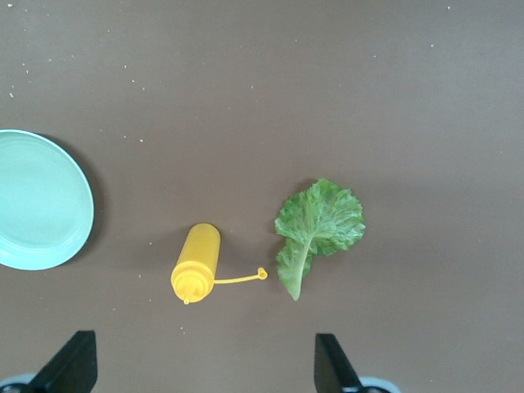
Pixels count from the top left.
Q: From the fingertips, how far forward (along the gripper axis) is the green lettuce leaf located at (317, 223)? Use m. Digits only.
A: 0.351
Q: The yellow squeeze bottle located at (196, 274), relative to the gripper: left side or right side?
A: left
Q: What's the approach distance from the fingertips to the yellow squeeze bottle located at (196, 274)? Use m. Digits only.
A: 0.230
Q: does the gripper need to shift right to line up with the green lettuce leaf located at (317, 223)
Reply YES or NO.
A: YES
